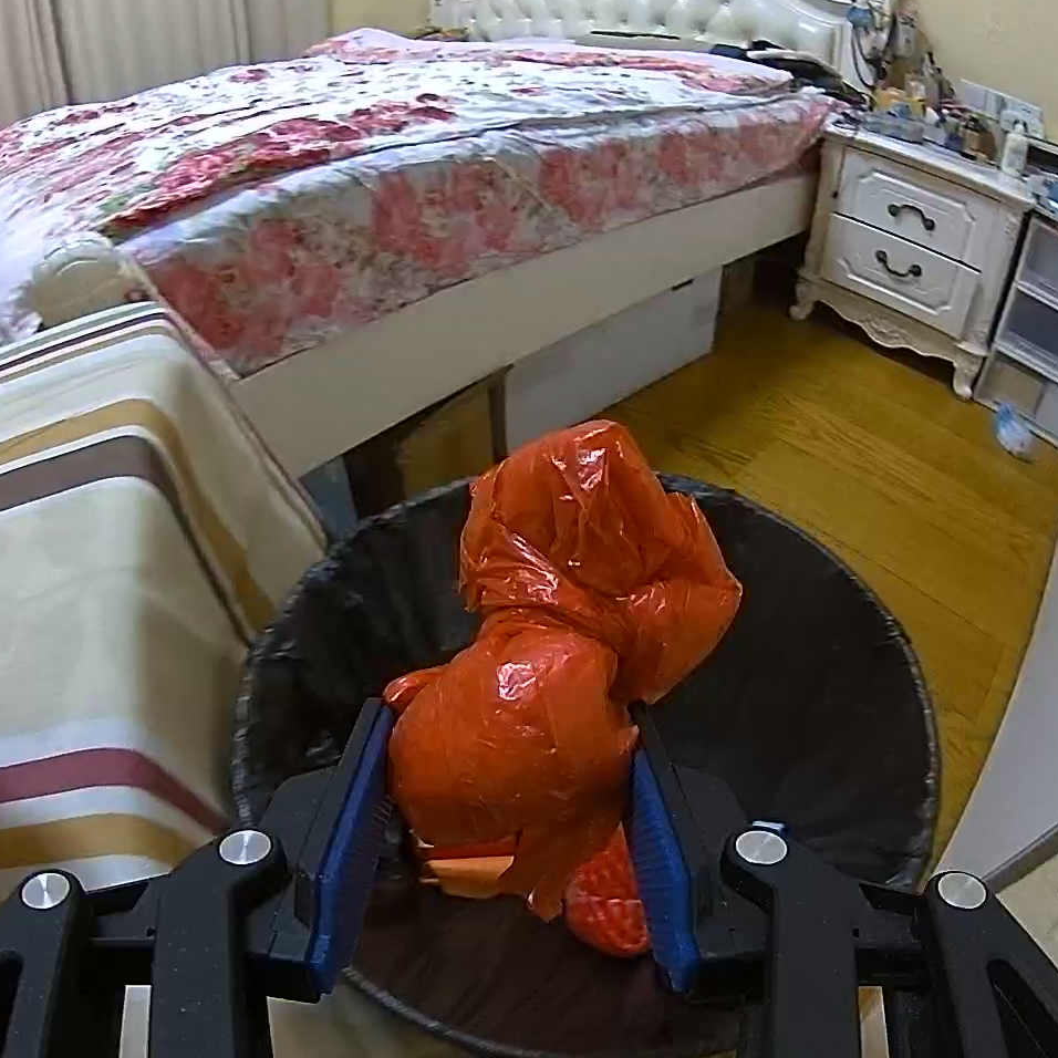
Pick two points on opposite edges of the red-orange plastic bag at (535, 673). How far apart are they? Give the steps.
Actual size ≈ 6.9 cm
Edge pixels: (440, 847), (649, 466)
Size in the image = √((649 - 440)² + (847 - 466)²) = 435 px
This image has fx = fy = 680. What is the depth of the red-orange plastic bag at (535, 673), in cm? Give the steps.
Distance from the camera = focal length × actual size / size in the image = 680 × 6.9 / 435 = 10.8 cm
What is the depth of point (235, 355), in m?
0.674
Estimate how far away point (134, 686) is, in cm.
17.6
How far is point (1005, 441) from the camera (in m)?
1.255
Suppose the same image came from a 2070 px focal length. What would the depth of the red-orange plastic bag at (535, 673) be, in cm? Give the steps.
Distance from the camera = focal length × actual size / size in the image = 2070 × 6.9 / 435 = 32.8 cm
